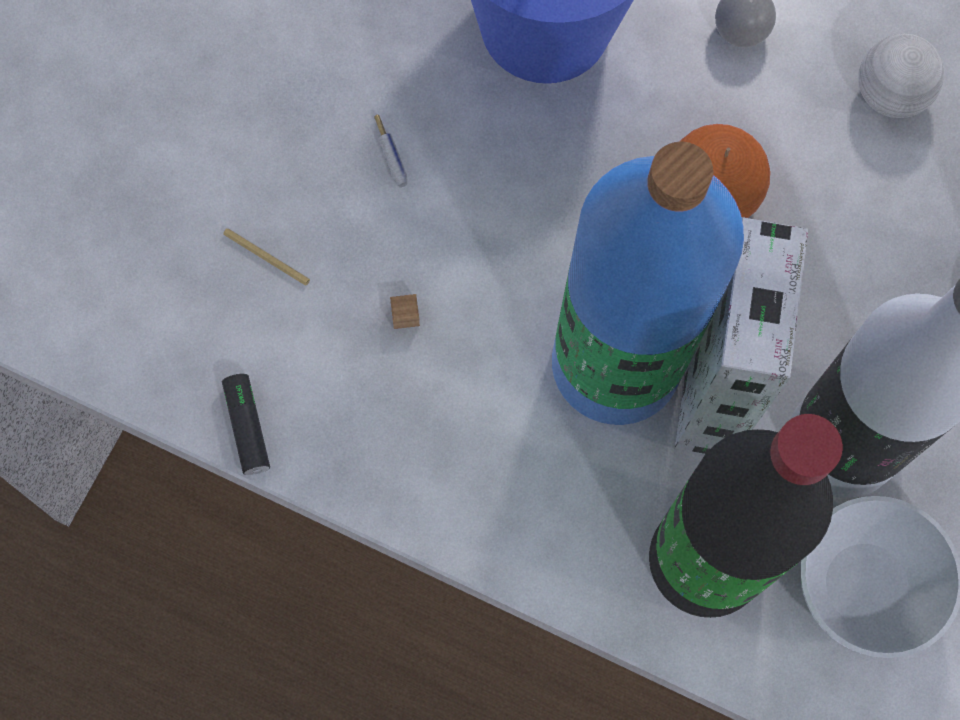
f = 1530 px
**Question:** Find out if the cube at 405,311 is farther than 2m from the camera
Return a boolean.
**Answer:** False

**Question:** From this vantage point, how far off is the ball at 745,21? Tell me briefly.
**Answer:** 1.071m from the camera.

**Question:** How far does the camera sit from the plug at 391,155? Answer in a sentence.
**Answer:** I'd estimate 1.067m.

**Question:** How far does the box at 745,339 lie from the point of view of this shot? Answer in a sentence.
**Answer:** That's 0.844m.

